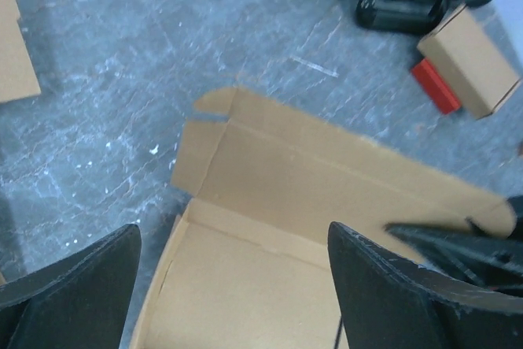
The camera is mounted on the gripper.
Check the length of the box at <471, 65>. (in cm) 13.2
